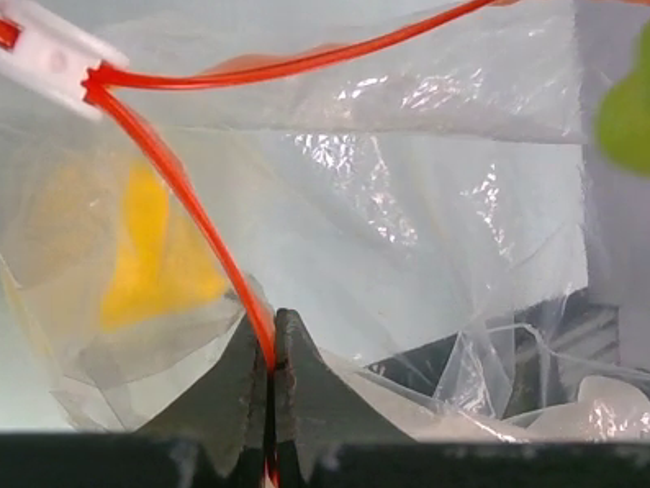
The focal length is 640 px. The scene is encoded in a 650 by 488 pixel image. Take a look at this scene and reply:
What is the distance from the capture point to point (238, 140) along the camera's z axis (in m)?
0.376

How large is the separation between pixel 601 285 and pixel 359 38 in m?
0.550

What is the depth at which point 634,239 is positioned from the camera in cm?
81.9

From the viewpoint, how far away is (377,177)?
486 mm

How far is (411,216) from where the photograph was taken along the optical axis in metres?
0.523

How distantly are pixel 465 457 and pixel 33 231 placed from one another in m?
0.272

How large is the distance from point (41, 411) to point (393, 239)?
299 mm

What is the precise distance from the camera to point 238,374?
102 millimetres

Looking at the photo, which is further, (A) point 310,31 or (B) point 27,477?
(A) point 310,31

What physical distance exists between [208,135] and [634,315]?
2.193 ft

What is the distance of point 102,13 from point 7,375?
0.569 ft

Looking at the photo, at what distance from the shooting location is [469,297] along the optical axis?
23.25 inches

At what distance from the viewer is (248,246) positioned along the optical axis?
1.243ft

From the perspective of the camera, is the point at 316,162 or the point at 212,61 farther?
the point at 316,162

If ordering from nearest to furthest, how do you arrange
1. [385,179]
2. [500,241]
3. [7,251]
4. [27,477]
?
[27,477], [7,251], [385,179], [500,241]

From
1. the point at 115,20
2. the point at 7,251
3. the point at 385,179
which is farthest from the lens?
the point at 385,179

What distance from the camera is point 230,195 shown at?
37.0cm

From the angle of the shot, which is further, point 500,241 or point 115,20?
point 500,241

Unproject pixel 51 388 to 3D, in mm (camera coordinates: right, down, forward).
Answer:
(-125, 65, 278)

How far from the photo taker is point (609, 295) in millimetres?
842

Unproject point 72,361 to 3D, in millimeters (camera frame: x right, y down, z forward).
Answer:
(-115, 53, 280)

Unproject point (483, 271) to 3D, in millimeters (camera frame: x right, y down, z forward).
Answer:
(147, 24, 618)
